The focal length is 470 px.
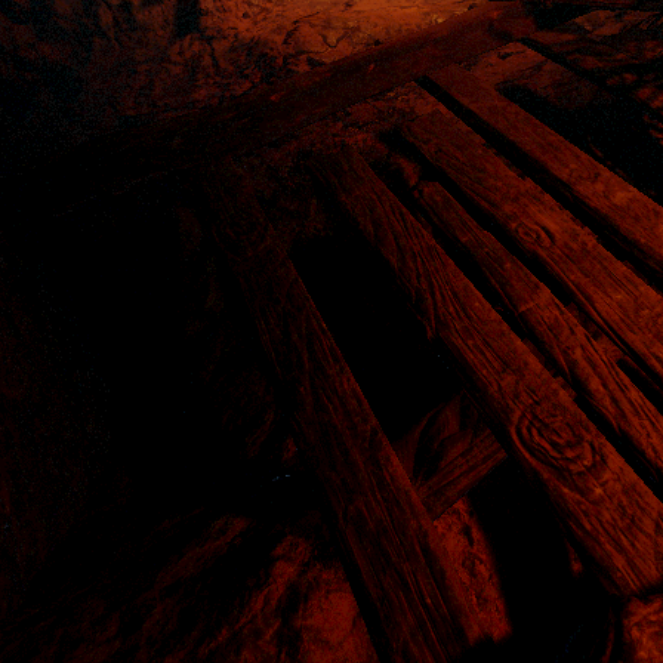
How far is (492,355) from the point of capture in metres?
1.47

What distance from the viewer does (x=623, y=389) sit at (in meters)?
1.33

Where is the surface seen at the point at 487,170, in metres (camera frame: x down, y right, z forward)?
(-0.70, 0.68, 1.95)

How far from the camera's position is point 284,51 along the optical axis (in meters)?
3.57

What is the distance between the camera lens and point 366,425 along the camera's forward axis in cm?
142

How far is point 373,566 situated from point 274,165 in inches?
95.1

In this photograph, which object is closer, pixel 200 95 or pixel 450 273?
pixel 450 273

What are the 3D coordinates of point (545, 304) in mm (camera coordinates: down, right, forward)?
(-96, 732, 1543)

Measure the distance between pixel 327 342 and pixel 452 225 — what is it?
0.70 metres

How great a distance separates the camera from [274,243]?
191 cm

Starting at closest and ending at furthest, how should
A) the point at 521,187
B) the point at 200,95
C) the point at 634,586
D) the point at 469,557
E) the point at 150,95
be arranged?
the point at 634,586
the point at 469,557
the point at 521,187
the point at 200,95
the point at 150,95

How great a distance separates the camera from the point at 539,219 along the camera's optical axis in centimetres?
174

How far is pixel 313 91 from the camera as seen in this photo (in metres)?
2.25

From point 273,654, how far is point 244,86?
358 centimetres

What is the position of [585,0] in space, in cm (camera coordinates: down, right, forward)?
(-170, 130, 219)

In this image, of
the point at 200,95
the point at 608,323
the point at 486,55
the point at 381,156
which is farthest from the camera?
the point at 200,95

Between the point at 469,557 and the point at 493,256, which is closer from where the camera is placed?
the point at 469,557

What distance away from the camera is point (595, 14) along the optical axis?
10.9 feet

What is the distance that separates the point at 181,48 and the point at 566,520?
15.9 feet

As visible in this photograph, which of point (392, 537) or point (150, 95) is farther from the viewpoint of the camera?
point (150, 95)

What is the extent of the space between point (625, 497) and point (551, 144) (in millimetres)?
1481

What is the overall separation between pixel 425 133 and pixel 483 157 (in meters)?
0.33

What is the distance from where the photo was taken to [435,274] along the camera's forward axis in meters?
1.69
